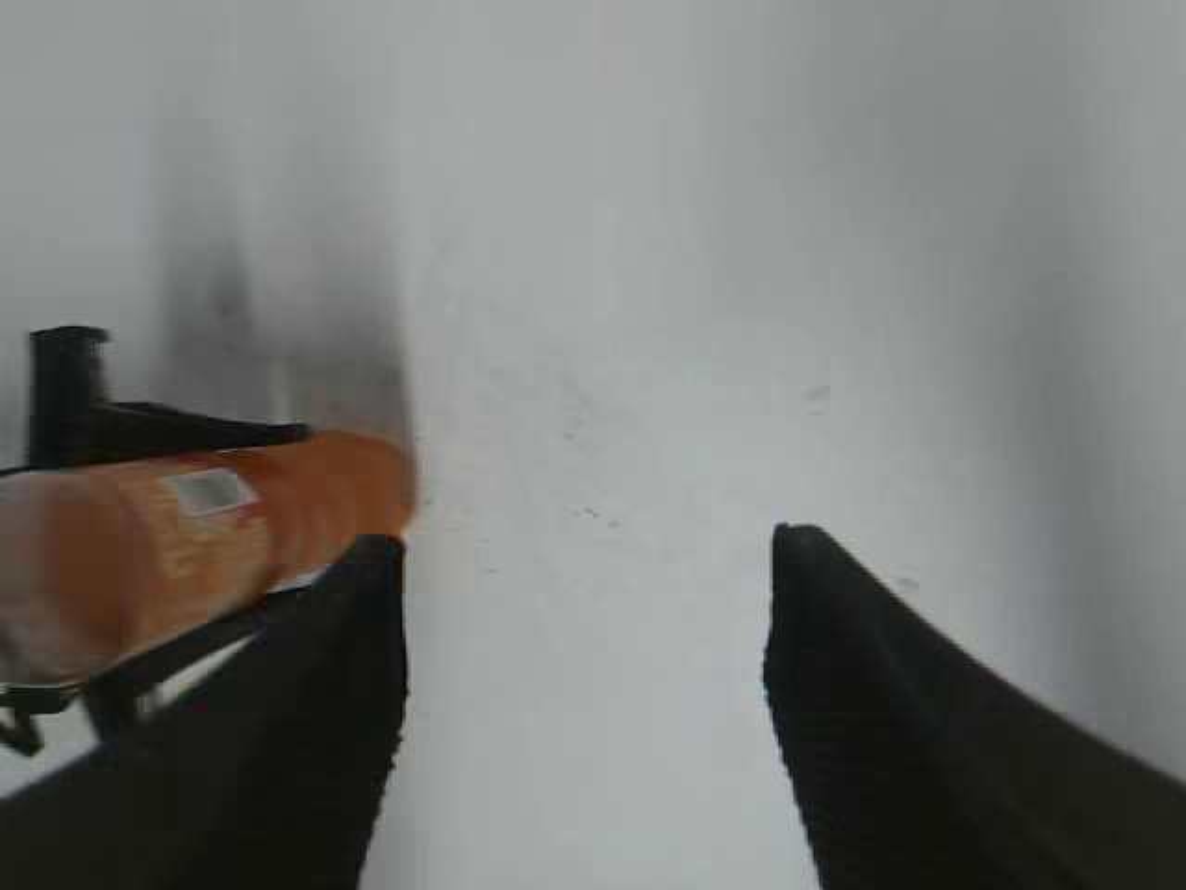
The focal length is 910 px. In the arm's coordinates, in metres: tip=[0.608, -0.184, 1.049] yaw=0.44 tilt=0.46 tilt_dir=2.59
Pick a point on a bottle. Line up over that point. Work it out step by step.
Bottle: at (206, 531)
Going straight down, the gripper lands at: (744, 443)
Offset right in the image ≈ -0.159 m
Offset up in the image ≈ -0.020 m
Image right, in the arm's axes = (cos(yaw), sin(yaw)) = (cos(0.44), sin(0.44)) = (0.905, 0.426)
Image up, in the arm's axes = (-sin(yaw), cos(yaw)) = (-0.426, 0.905)
Move = offset right × image right + offset up × image up = -0.159 × (0.905, 0.426) + (-0.020) × (-0.426, 0.905) = (-0.135, -0.086) m
Target = tip + move = (0.608, -0.184) + (-0.135, -0.086) = (0.473, -0.270) m
Distance to move = √((-0.135)² + (-0.086)²) = 0.160 m
Lined up already (within 0.02 m)? 0.160 ≥ 0.02, so no
